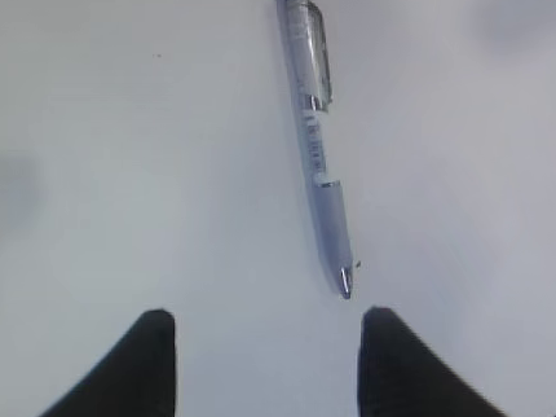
**What is the remaining forward travel for the fingers to reach the pen at x=303, y=17?**
7.3 inches

**left/right distance from the fingertips to the pen at x=303, y=17**
Right by 0.7 inches

**Along the gripper frame's vertical axis, how far is the pen at x=303, y=17 from where the gripper points?**
Up by 1.7 inches

